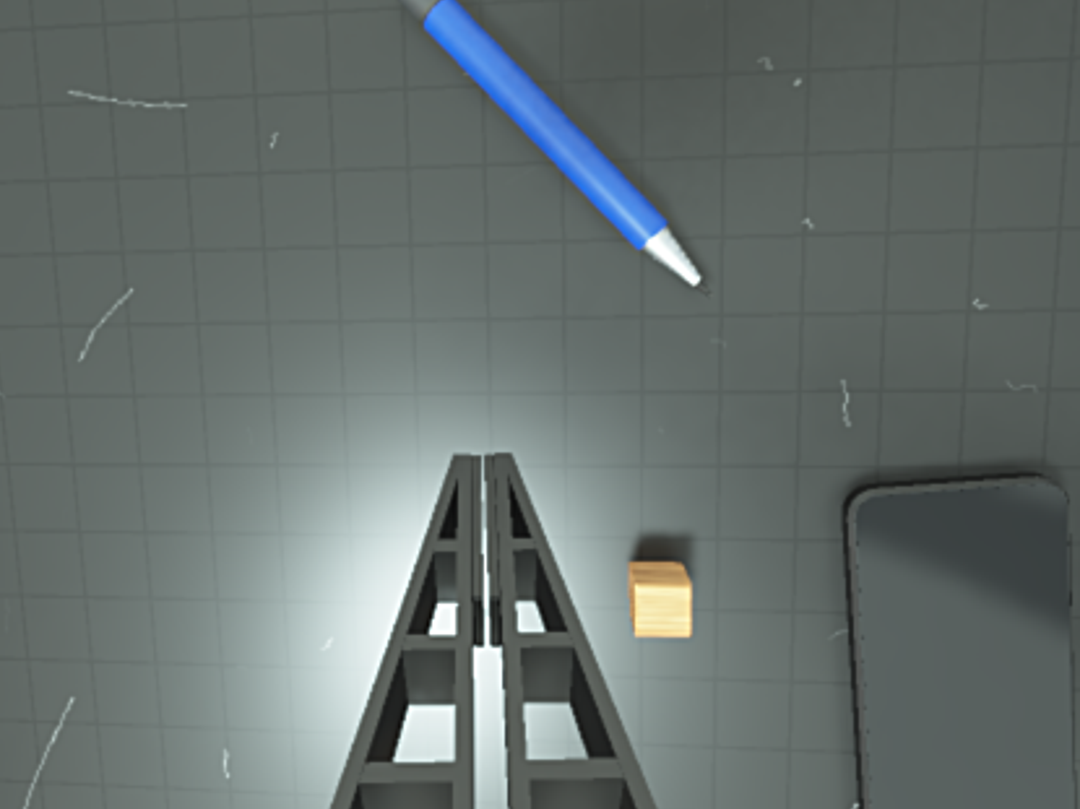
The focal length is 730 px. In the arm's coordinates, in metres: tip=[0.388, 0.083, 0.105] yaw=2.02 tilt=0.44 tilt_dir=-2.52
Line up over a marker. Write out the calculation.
Marker: pixel (542, 120)
Spot straight below the gripper: (507, 370)
Error right in the image: about 0.014 m
Error up in the image: about 0.086 m
Image right, in the arm's axes = (cos(yaw), sin(yaw)) = (cos(2.02), sin(2.02)) = (-0.434, 0.901)
Image up, in the arm's axes = (-sin(yaw), cos(yaw)) = (-0.901, -0.434)
Move = error right * image right + error up * image up = 0.014 * (-0.434, 0.901) + 0.086 * (-0.901, -0.434) = (-0.084, -0.025) m
Target = tip + move = (0.388, 0.083) + (-0.084, -0.025) = (0.304, 0.058) m
Length of the move = sqrt((-0.084)^2 + (-0.025)^2) = 0.088 m
Lined up before the move (within 0.02 m)? 0.088 >= 0.02, so no
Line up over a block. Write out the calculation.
Block: pixel (659, 599)
Spot straight below the gripper: (507, 370)
Error right in the image: about 0.050 m
Error up in the image: about -0.075 m
Image right, in the arm's axes = (cos(yaw), sin(yaw)) = (cos(2.02), sin(2.02)) = (-0.434, 0.901)
Image up, in the arm's axes = (-sin(yaw), cos(yaw)) = (-0.901, -0.434)
Move = error right * image right + error up * image up = 0.050 * (-0.434, 0.901) + (-0.075) * (-0.901, -0.434) = (0.046, 0.078) m
Target = tip + move = (0.388, 0.083) + (0.046, 0.078) = (0.434, 0.161) m
Length of the move = sqrt(0.046^2 + 0.078^2) = 0.091 m
Lined up before the move (within 0.02 m)? 0.091 >= 0.02, so no
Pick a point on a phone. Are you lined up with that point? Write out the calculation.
Phone: pixel (961, 654)
Spot straight below the gripper: (507, 370)
Error right in the image: about 0.154 m
Error up in the image: about -0.099 m
Image right, in the arm's axes = (cos(yaw), sin(yaw)) = (cos(2.02), sin(2.02)) = (-0.434, 0.901)
Image up, in the arm's axes = (-sin(yaw), cos(yaw)) = (-0.901, -0.434)
Move = error right * image right + error up * image up = 0.154 * (-0.434, 0.901) + (-0.099) * (-0.901, -0.434) = (0.022, 0.182) m
Target = tip + move = (0.388, 0.083) + (0.022, 0.182) = (0.410, 0.265) m
Length of the move = sqrt(0.022^2 + 0.182^2) = 0.183 m
Lined up (within 0.02 m)? 0.183 >= 0.02, so no
